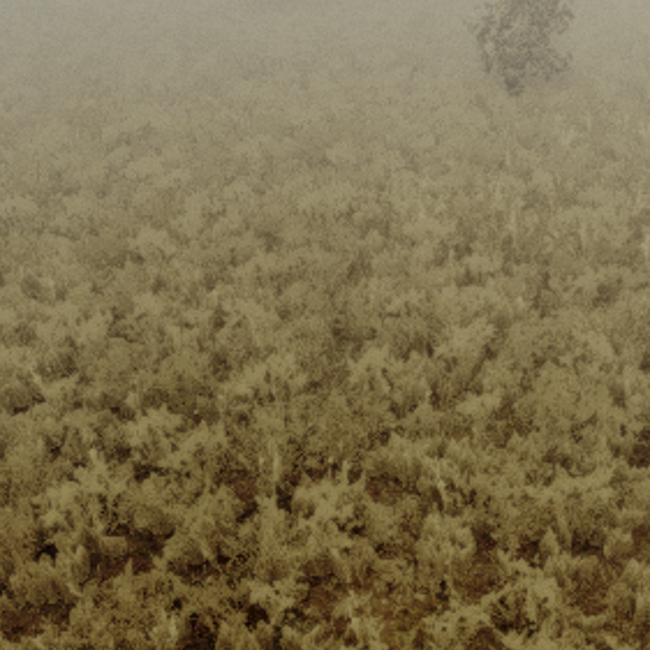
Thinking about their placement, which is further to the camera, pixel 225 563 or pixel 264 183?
pixel 264 183

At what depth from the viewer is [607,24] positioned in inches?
727

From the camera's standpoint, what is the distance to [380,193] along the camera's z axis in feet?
33.6

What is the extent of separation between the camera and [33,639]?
4.94 meters

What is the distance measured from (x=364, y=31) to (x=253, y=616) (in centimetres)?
1741

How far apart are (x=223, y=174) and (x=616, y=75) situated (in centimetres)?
854

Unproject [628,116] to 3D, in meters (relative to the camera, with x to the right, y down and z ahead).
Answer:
(4.65, -3.20, 11.48)

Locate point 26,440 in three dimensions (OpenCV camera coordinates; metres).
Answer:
(-2.71, 1.05, 6.69)

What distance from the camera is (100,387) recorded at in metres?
7.19

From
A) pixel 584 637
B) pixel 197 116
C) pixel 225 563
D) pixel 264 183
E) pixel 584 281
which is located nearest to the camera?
pixel 584 637

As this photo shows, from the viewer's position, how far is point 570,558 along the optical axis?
510cm

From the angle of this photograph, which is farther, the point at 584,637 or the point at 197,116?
the point at 197,116

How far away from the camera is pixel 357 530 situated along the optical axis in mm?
5848

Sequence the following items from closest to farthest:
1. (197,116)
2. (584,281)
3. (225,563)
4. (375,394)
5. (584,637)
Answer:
1. (584,637)
2. (225,563)
3. (375,394)
4. (584,281)
5. (197,116)

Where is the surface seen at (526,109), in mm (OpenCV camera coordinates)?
(3592, -3842, 13344)

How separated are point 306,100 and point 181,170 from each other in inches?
187

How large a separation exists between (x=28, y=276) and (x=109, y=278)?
1.42 meters

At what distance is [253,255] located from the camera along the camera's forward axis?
30.8ft

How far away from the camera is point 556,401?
6.10 metres

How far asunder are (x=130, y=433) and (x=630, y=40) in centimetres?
1527

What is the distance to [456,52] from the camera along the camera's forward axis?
16361 millimetres

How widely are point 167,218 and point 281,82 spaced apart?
765 centimetres
